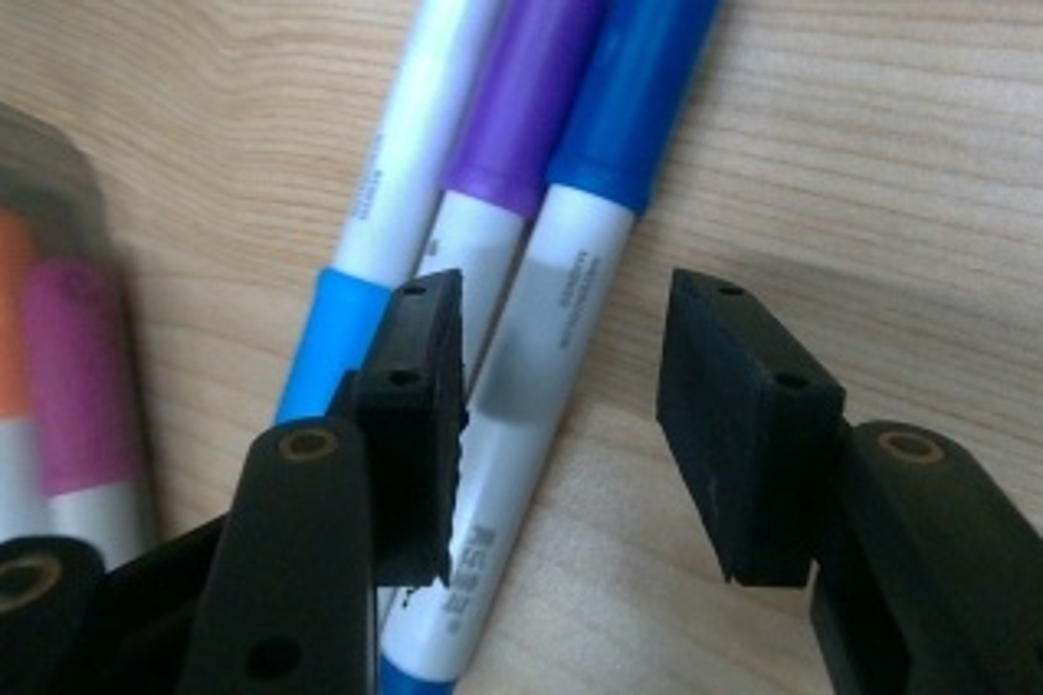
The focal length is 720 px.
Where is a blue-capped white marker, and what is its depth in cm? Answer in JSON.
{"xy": [667, 1], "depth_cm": 10.7}
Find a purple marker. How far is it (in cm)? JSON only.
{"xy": [77, 372], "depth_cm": 14.0}
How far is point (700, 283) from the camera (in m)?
0.088
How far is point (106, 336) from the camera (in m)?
0.146
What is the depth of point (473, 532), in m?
0.112
